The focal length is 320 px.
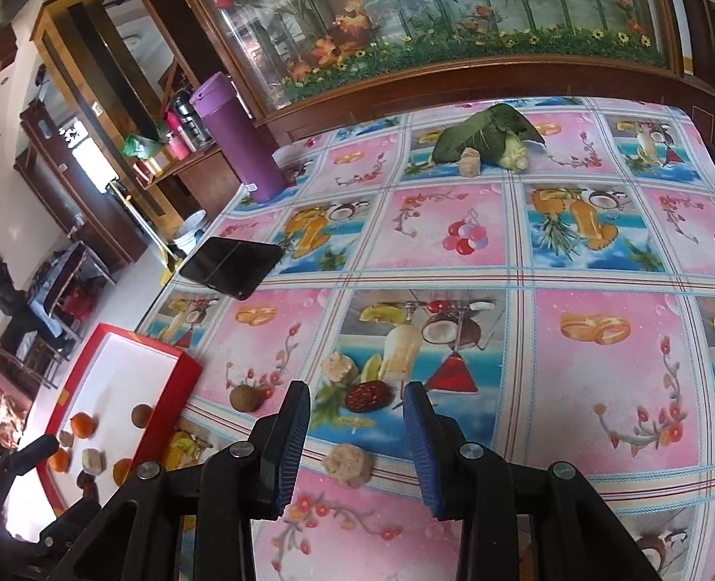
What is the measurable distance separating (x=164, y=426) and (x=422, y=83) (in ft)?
3.999

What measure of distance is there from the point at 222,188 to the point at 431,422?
5.550 ft

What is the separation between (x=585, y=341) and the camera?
0.165 meters

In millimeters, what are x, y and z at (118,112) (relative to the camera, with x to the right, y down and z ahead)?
(-1537, -1190, 1376)

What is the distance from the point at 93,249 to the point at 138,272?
41.66 inches

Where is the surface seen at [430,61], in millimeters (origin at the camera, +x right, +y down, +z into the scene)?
(274, -866, 946)

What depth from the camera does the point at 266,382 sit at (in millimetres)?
242

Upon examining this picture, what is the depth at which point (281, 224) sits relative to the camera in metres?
0.410

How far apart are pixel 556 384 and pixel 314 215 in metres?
0.325

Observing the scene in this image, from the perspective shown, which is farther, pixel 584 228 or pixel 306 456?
pixel 584 228

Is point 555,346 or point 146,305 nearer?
point 555,346

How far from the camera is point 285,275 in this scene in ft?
1.070

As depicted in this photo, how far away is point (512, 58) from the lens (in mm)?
781

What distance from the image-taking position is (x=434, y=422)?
92mm

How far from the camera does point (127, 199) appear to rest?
1822 mm

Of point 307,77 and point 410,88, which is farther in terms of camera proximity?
point 307,77

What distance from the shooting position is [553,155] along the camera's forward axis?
1.006 feet

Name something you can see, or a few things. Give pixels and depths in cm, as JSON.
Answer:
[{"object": "purple flask", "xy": [239, 139], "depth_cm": 41.5}, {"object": "red-rimmed white tray", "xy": [169, 402], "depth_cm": 23.8}, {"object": "brown fruit", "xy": [245, 397], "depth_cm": 21.8}, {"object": "black phone", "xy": [231, 268], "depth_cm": 35.9}, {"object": "red date", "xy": [368, 396], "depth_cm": 18.6}]
